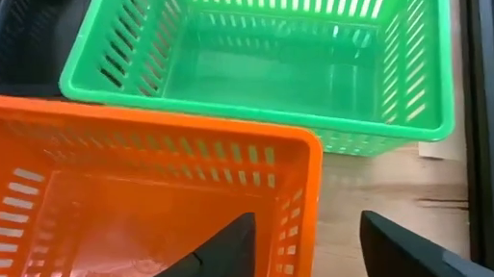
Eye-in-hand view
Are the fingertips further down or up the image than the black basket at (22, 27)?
Down.
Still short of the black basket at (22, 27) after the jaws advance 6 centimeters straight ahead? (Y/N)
Y.
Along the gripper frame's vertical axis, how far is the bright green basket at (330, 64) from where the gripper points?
Up 4.9 centimeters.
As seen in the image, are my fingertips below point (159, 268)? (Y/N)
N.
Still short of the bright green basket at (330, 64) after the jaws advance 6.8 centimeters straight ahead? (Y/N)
Y.
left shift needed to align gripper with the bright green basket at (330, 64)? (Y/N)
N.
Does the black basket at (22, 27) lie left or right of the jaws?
Left.
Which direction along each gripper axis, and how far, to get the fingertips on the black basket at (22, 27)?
Left 18.3 centimeters, up 7.2 centimeters and forward 12.7 centimeters.
